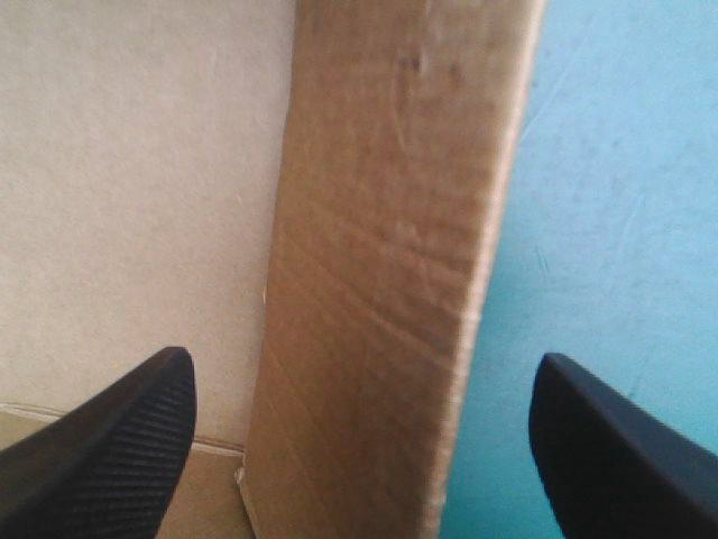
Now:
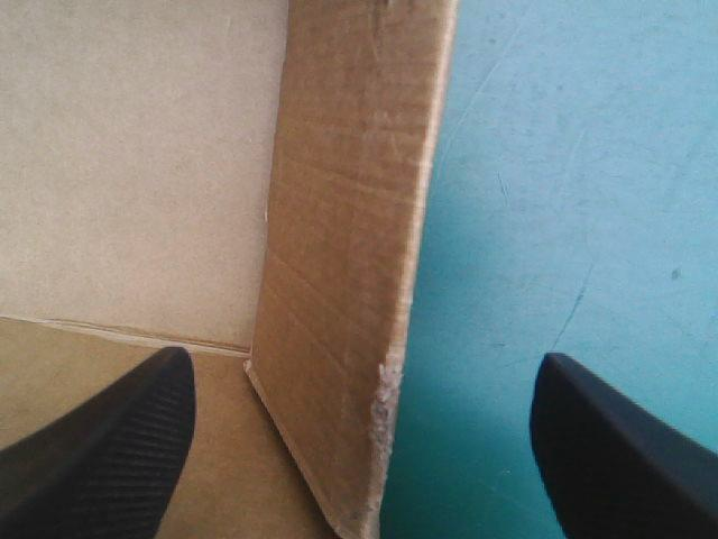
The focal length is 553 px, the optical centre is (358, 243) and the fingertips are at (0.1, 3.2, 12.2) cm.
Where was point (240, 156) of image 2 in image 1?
[228, 219]
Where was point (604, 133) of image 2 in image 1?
[667, 200]
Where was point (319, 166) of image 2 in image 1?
[324, 265]
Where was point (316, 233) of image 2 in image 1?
[319, 351]
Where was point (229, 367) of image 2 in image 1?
[211, 472]
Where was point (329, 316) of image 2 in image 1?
[332, 472]
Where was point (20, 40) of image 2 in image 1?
out of view
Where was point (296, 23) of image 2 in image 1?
[300, 67]
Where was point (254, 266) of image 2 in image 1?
[244, 350]
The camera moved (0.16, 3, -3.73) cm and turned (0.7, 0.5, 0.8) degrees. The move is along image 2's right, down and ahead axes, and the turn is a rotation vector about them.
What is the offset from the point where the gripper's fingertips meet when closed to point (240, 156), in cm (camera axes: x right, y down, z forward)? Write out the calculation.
In image 1: (228, 219)
Lens distortion: small
Corrected for the turn = (228, 219) rotated by (-0.7, -0.5, -0.8) degrees = (223, 228)
Disparity in y = 228 - 156 = 72 px
Pixels from centre = 228 - 243 = -15 px
Depth = (focal length · move down - pixels from centre · move ahead) / disparity = (553 · 3 - (-15) · (-3.73)) / 72 = (1659 - 55.95) / 72 = 1603.05 / 72 = 22.3 cm
Right of the camera = (x - centre x) · depth / focal length = (240 - 358) · 22.3 / 553 = -4.8 cm
Down from the camera = (y - centre y) · depth / focal length = (156 - 243) · 22.3 / 553 = -3.5 cm
From the fingertips = (right, down, depth) - fingertips = (-4.8, -3.5, 22.3) - (0.1, 3.2, 12.2) = (-4.9, -6.7, 10.1) cm
Between the fingers? no
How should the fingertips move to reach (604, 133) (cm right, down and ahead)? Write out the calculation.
In image 1: (667, 200)
Lens distortion: small
Corrected for the turn = (667, 200) rotated by (-0.7, -0.5, -0.8) degrees = (660, 203)
Disparity in y = 203 - 133 = 70 px
Pixels from centre = 203 - 243 = -40 px
Depth = (focal length · move down - pixels from centre · move ahead) / disparity = (553 · 3 - (-40) · (-3.73)) / 70 = (1659 - 149.2) / 70 = 1509.8 / 70 = 21.6 cm
Right of the camera = (x - centre x) · depth / focal length = (604 - 358) · 21.6 / 553 = 9.6 cm
Down from the camera = (y - centre y) · depth / focal length = (133 - 243) · 21.6 / 553 = -4.3 cm
From the fingertips = (right, down, depth) - fingertips = (9.6, -4.3, 21.6) - (0.1, 3.2, 12.2) = (9.5, -7.5, 9.4) cm
Between the fingers? no
